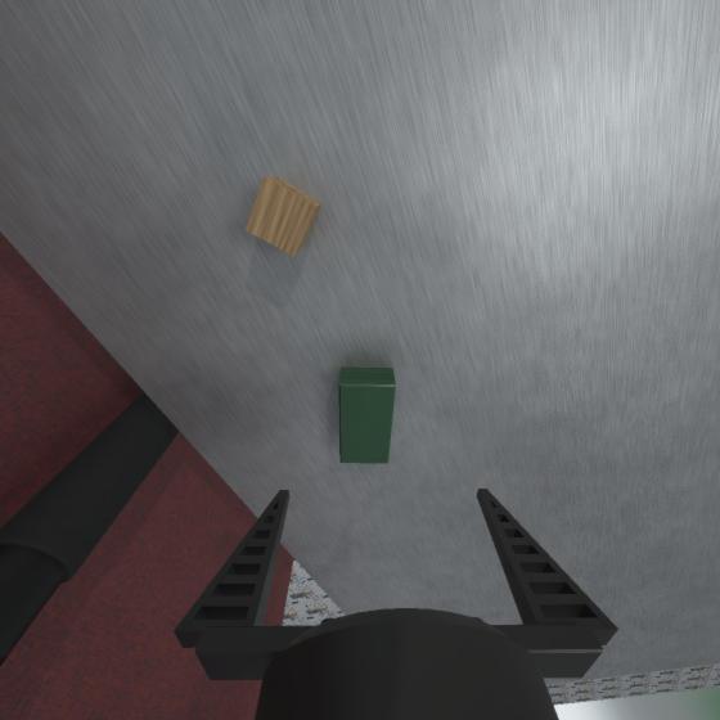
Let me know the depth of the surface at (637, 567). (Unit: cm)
~37 cm.
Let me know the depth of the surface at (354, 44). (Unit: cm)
~15 cm.
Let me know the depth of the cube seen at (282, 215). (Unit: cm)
~16 cm.
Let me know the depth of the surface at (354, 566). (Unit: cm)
~37 cm.
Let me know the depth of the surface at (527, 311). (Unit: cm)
~21 cm.
